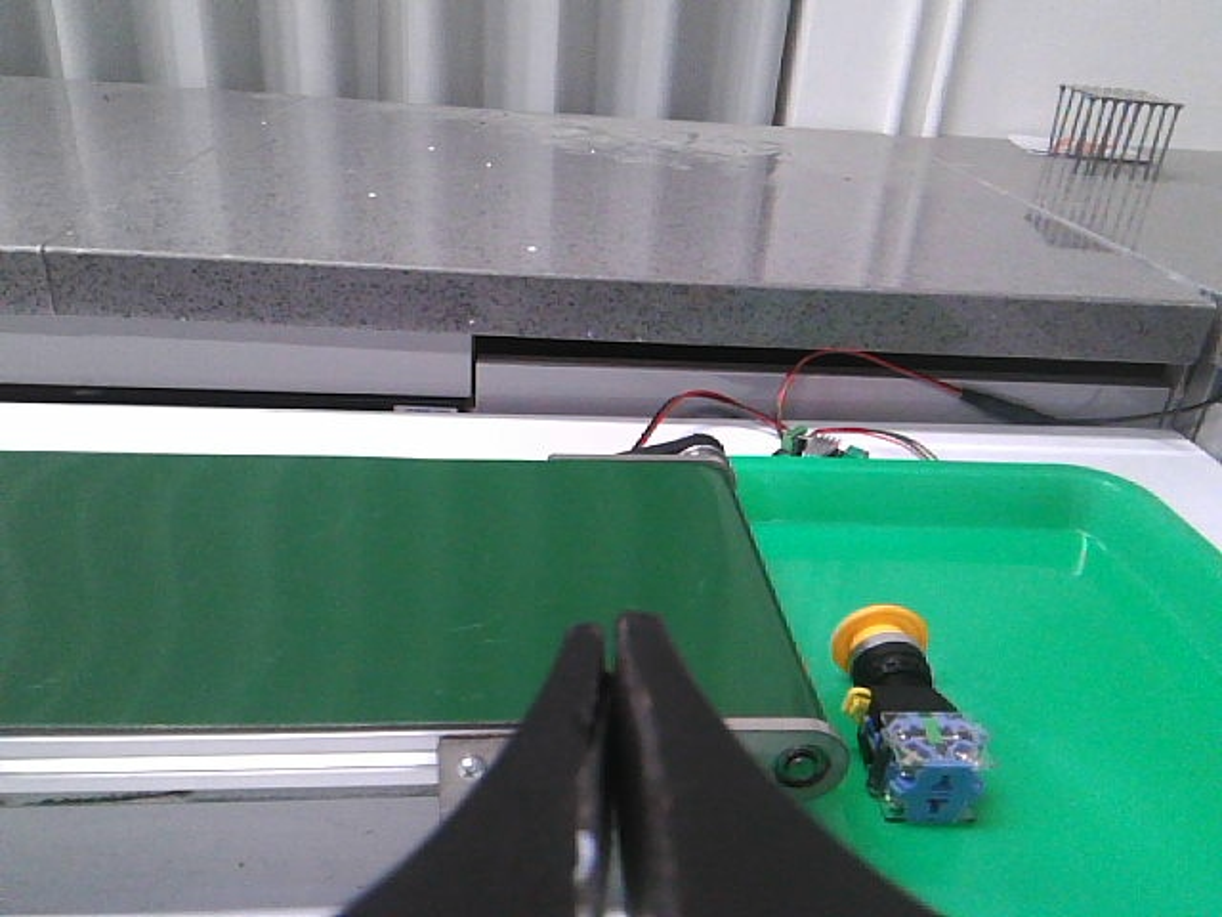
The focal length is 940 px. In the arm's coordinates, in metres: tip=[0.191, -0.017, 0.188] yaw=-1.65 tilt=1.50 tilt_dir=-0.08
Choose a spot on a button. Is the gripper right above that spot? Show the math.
Button: at (905, 717)
Going straight down, the gripper lands: below the image
Gap right in the image ~ 0.100 m
Gap up in the image ~ 0.163 m
Image right, in the arm's axes = (cos(yaw), sin(yaw)) = (cos(-1.65), sin(-1.65)) = (-0.079, -0.997)
Image up, in the arm's axes = (-sin(yaw), cos(yaw)) = (0.997, -0.079)
Move = gap right * image right + gap up * image up = 0.100 * (-0.079, -0.997) + 0.163 * (0.997, -0.079) = (0.155, -0.113) m
Target = tip + move = (0.191, -0.017) + (0.155, -0.113) = (0.346, -0.130) m
Distance to move = sqrt(0.155**2 + (-0.113)**2) = 0.192 m
Lined up (within 0.02 m)? 0.192 >= 0.02, so no
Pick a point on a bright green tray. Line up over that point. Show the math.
Bright green tray: at (1070, 631)
Going straight down, the gripper lands: below the image
Gap right in the image ~ 0.204 m
Gap up in the image ~ 0.256 m
Image right, in the arm's axes = (cos(yaw), sin(yaw)) = (cos(-1.65), sin(-1.65)) = (-0.079, -0.997)
Image up, in the arm's axes = (-sin(yaw), cos(yaw)) = (0.997, -0.079)
Move = gap right * image right + gap up * image up = 0.204 * (-0.079, -0.997) + 0.256 * (0.997, -0.079) = (0.239, -0.224) m
Target = tip + move = (0.191, -0.017) + (0.239, -0.224) = (0.430, -0.241) m
Distance to move = sqrt(0.239**2 + (-0.224)**2) = 0.328 m
Lined up already (within 0.02 m)? 0.328 >= 0.02, so no
